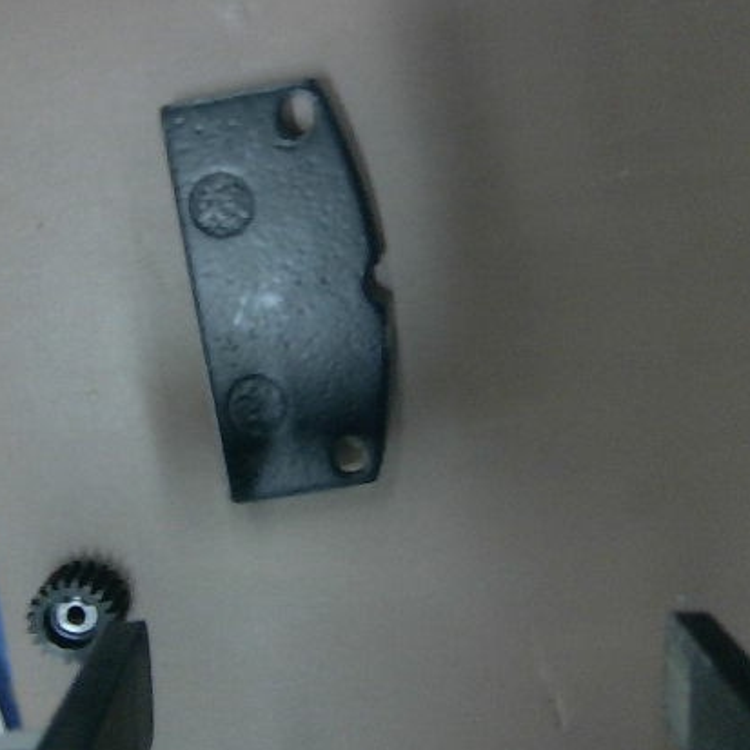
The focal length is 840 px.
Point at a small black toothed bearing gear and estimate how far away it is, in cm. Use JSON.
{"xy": [82, 598], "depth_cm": 20.0}
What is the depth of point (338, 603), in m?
0.21
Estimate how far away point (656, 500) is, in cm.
20.0
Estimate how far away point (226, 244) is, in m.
0.18
